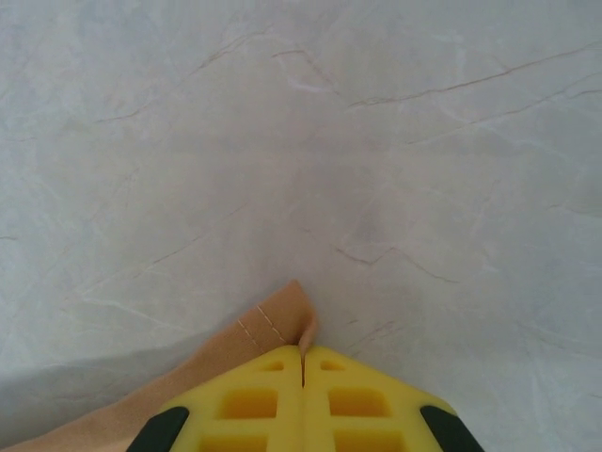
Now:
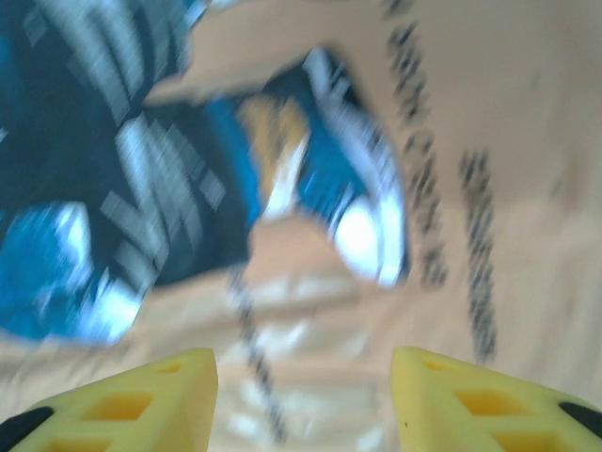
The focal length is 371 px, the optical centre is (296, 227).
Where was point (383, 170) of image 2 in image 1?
out of view
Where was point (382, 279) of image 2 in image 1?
out of view
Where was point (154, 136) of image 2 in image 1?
out of view
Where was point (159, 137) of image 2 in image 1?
out of view
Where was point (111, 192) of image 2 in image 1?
out of view
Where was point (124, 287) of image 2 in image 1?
out of view
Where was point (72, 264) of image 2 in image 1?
out of view
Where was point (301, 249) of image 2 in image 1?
out of view
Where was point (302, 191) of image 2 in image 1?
out of view
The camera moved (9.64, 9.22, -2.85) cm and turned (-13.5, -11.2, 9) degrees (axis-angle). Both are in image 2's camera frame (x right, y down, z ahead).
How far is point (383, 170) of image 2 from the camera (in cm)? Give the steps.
In image 1: out of view, so can't triangulate
Depth by eye ≈ 12.5 cm
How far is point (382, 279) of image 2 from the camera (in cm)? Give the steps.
In image 1: out of view, so can't triangulate
Depth by eye ≈ 13.7 cm
